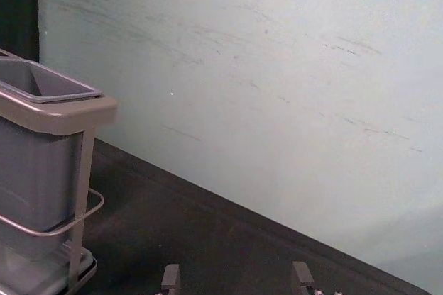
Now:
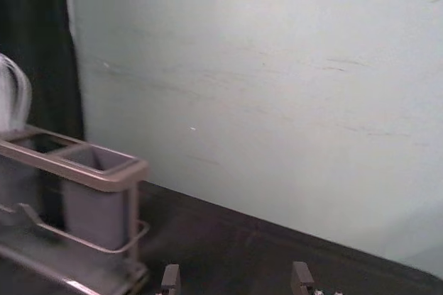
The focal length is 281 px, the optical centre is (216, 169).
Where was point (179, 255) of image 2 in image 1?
[143, 241]
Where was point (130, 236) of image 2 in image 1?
[75, 210]
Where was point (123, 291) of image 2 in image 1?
[54, 291]
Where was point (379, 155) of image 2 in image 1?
[372, 154]
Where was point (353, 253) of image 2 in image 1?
[347, 259]
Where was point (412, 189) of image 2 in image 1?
[398, 195]
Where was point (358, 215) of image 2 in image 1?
[337, 215]
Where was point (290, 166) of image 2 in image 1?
[275, 152]
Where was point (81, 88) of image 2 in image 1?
[39, 21]
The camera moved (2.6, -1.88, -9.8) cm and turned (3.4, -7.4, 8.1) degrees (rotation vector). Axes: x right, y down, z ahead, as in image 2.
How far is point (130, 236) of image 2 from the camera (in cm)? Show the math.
In image 1: (75, 210)
Lens distortion: small
Without the rotation = (75, 210) rotated by (-3.4, 7.4, -8.1) degrees = (124, 241)
Parallax in x = 124 - 130 = -6 px, too small to triangulate
Depth by eye ≈ 30.1 cm
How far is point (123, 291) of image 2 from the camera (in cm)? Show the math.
In image 1: (54, 291)
Lens distortion: small
Without the rotation = (54, 291) rotated by (-3.4, 7.4, -8.1) degrees = (114, 322)
Parallax in y = 322 - 291 = 31 px
Pixels from centre = 322 - 169 = 153 px
Depth = (focal length · move down - pixels from centre · move ahead) / parallax = (281 · (-1.88) - 153 · (-9.8)) / 31 = (-528.28 - (-1499.4)) / 31 = 971.12 / 31 = 31.3 cm
